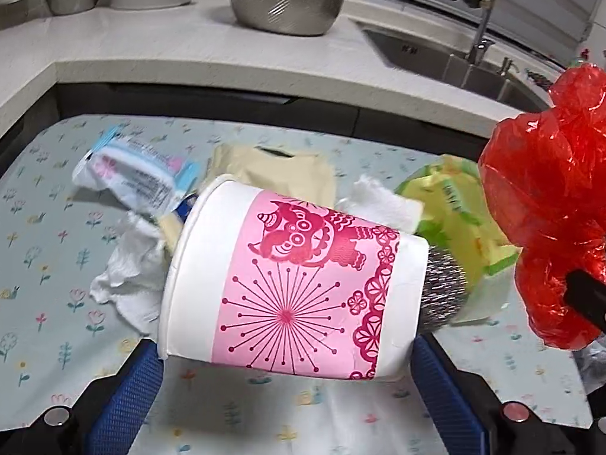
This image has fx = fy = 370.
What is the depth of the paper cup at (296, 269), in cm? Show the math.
True span ≈ 5.8 cm
Endpoints: (280, 371), (307, 203)
Apparent span = sqrt((307 - 280)^2 + (371 - 203)^2) = 170 px
Distance from the camera = focal length * true span / apparent span = 370 * 5.8 / 170 = 12.6 cm
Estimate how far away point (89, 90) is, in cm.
48.5
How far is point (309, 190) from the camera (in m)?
0.360
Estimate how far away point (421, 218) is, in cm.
33.8
